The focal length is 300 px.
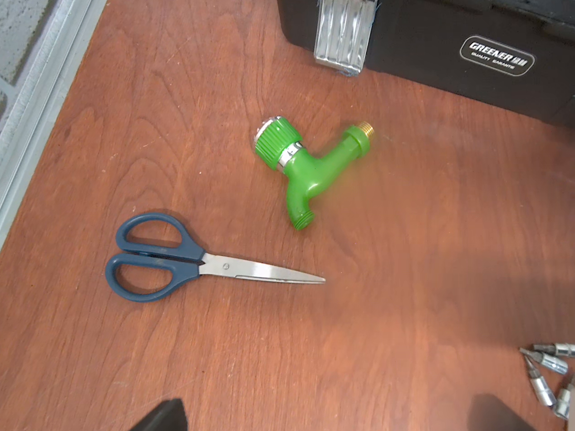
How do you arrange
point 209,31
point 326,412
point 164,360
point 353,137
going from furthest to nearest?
point 209,31, point 353,137, point 164,360, point 326,412

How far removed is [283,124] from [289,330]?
0.154 metres

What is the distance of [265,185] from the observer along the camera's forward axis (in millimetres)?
278

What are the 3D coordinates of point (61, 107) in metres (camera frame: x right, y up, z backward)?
(-0.219, 0.099, -0.344)

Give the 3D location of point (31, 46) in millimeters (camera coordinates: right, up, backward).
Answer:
(-277, 173, -394)

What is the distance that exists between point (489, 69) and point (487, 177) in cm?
8.9

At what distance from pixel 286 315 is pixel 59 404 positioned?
0.167 metres

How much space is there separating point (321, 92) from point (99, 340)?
27.3 cm

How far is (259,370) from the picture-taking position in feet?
0.744

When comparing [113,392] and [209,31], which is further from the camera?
[209,31]

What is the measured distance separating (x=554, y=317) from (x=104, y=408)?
35.1cm

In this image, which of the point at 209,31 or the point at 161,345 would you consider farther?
the point at 209,31

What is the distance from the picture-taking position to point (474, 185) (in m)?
0.265

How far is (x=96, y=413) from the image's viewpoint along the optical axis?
22.7 cm

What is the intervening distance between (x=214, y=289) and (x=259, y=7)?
11.30 inches

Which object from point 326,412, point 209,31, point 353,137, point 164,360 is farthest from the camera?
point 209,31

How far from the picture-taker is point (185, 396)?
225mm

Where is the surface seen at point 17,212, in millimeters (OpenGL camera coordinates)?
(-220, 1, -289)

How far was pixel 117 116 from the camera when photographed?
1.033 feet

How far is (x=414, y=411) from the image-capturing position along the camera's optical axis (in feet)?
0.680

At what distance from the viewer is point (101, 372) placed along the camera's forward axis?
0.237 metres

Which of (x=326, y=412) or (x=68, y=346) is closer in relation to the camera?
(x=326, y=412)

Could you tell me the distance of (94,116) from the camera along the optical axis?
317 mm
